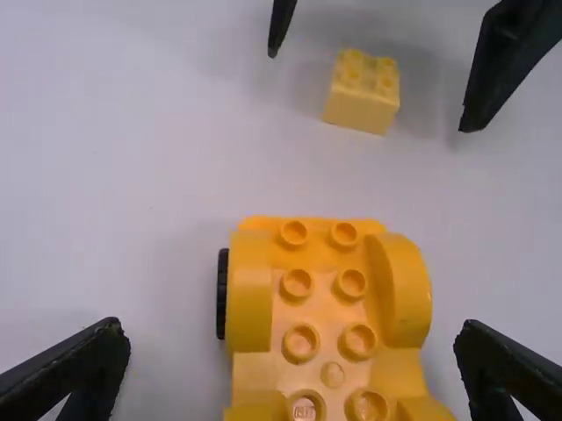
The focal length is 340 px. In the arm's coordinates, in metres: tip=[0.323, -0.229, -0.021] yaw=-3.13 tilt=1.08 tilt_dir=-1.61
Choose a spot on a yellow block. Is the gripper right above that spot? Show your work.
Yellow block: at (363, 98)
Spot straight below the gripper: (290, 338)
Error right in the image ≈ 0.034 m
Error up in the image ≈ 0.106 m
Image right, in the arm's axes = (cos(yaw), sin(yaw)) = (cos(-3.13), sin(-3.13)) = (-1.000, -0.012)
Image up, in the arm's axes = (-sin(yaw), cos(yaw)) = (0.012, -1.000)
Move = error right · image right + error up · image up = 0.034 · (-1.000, -0.012) + 0.106 · (0.012, -1.000) = (-0.033, -0.106) m
Goal = tip + move = (0.323, -0.229) + (-0.033, -0.106) = (0.290, -0.335) m
Length of the move = √((-0.033)² + (-0.106)²) = 0.111 m
Lined up (within 0.02 m)? 0.111 ≥ 0.02, so no
